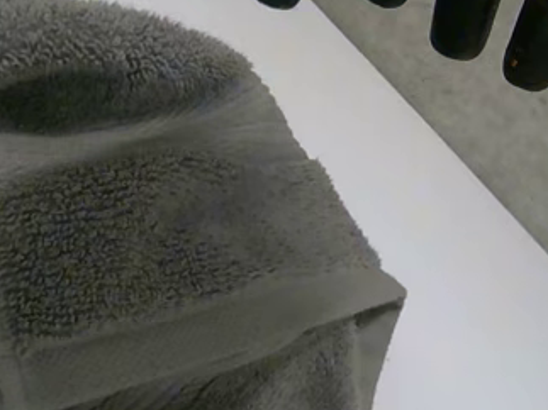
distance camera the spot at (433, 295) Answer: Roughly 16.0 in.
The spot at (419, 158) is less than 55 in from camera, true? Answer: Yes.
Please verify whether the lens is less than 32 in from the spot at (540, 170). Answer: Yes.
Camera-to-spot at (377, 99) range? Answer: Roughly 23.1 in.
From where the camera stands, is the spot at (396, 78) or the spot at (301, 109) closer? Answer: The spot at (301, 109).
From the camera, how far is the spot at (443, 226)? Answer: Roughly 19.4 in.
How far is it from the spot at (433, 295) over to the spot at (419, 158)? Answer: Roughly 7.1 in.
